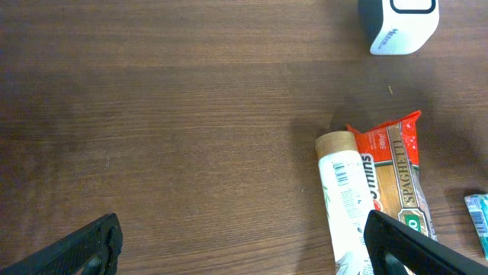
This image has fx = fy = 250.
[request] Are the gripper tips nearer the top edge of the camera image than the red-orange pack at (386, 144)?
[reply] No
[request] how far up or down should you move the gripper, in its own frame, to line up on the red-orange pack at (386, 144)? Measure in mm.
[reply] 64 mm down
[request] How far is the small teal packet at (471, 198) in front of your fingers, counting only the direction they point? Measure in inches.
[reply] 7.3 in
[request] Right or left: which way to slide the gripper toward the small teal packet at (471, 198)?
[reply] Right
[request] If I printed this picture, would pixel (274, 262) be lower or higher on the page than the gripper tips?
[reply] Lower
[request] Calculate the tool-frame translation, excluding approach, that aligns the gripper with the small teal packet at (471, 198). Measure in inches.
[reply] 11.7 in right / 5.6 in down
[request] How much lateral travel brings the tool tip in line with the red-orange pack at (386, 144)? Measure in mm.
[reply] 169 mm right
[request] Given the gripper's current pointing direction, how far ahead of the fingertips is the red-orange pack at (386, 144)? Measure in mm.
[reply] 190 mm
